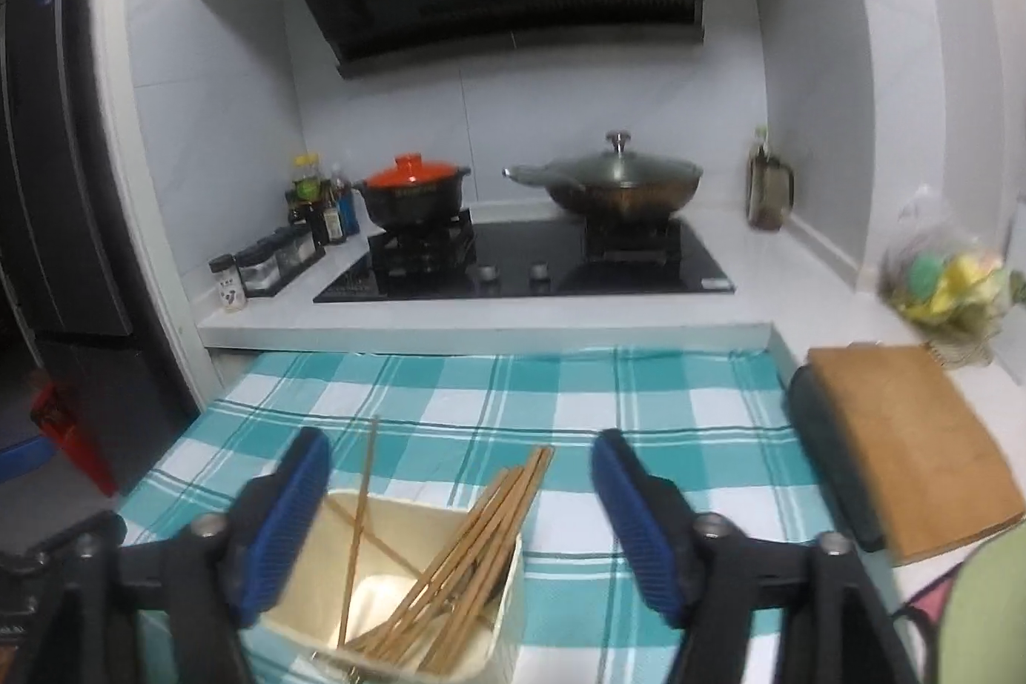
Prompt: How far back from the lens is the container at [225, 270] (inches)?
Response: 32.4 inches

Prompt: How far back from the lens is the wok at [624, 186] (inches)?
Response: 27.1 inches

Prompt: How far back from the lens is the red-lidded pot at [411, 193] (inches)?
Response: 33.4 inches

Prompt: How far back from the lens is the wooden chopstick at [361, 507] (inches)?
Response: 12.3 inches

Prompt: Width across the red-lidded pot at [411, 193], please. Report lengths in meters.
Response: 0.200 meters

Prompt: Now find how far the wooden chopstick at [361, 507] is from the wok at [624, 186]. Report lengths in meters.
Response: 0.615 meters

